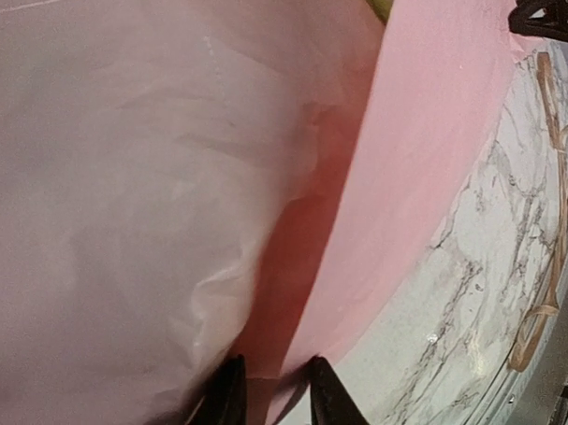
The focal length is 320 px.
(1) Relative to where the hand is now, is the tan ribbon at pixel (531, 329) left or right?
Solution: right
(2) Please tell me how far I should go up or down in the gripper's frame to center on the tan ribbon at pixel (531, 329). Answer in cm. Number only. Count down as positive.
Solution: 11.5
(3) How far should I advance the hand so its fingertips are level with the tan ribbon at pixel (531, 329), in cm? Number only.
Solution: 9.1
